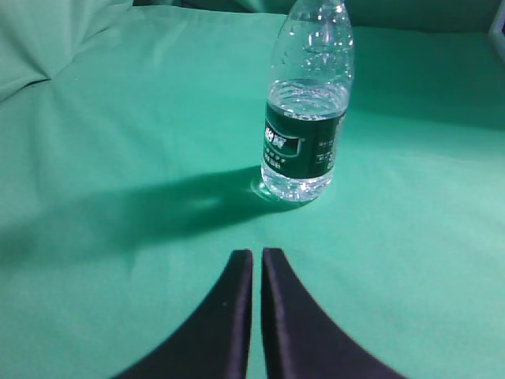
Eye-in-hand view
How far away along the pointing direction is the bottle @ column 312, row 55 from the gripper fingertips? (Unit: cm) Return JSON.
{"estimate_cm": 15.5}

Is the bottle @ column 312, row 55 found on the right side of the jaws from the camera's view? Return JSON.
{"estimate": true}

